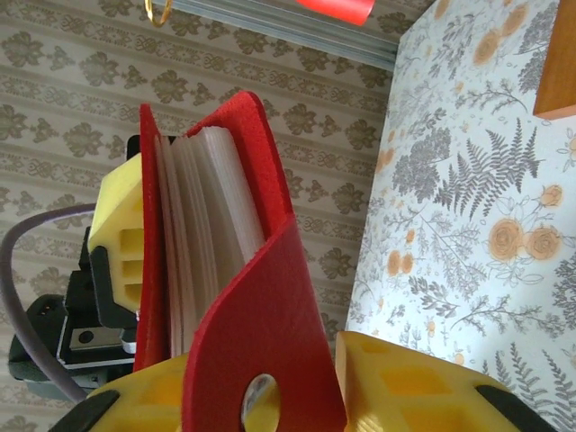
The camera sees the spot at (16, 64) at a depth of 65 centimeters.
The spot at (439, 94) is at a depth of 50 centimeters.
Measured from the camera, the spot at (164, 111) is 69 centimeters away.
In terms of distance to the camera, between the spot at (112, 76) and the spot at (358, 384) the larger belongs to the spot at (112, 76).
The depth of the spot at (49, 66) is 66 centimeters.
